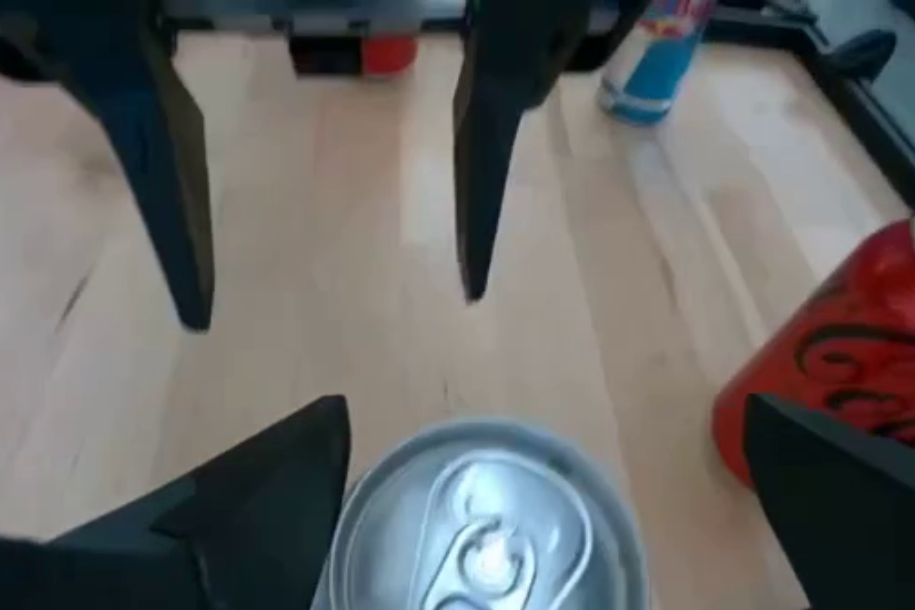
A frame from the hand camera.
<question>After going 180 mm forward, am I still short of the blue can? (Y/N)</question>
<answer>Y</answer>
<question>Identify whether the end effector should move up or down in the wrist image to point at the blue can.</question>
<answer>up</answer>
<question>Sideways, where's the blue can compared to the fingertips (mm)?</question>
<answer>right by 91</answer>
